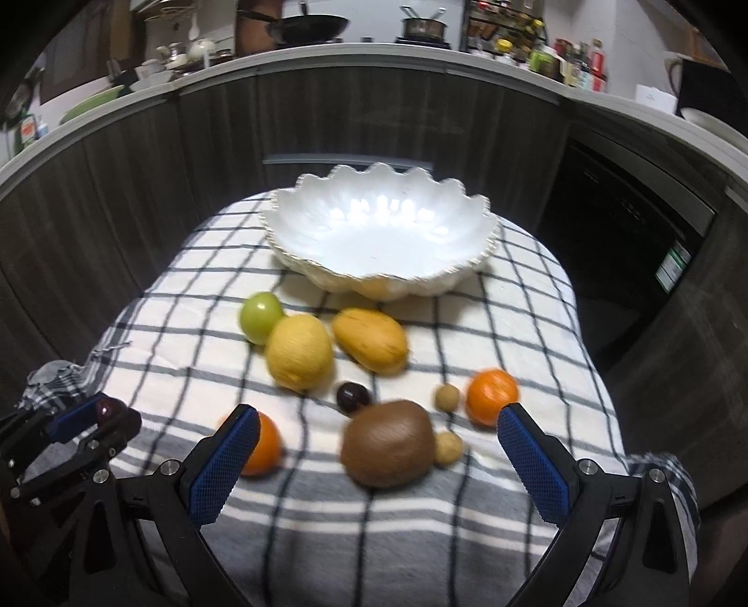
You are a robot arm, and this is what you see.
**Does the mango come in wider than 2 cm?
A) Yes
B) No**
A)

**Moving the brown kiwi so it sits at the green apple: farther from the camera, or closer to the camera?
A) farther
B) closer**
A)

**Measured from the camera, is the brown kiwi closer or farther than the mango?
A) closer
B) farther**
A)

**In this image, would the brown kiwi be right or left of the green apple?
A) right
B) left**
A)

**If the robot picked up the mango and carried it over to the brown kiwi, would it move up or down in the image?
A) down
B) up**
A)

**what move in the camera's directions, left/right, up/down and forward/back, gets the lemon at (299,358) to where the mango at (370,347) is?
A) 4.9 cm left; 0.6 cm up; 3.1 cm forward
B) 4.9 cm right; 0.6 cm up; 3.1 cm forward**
B)

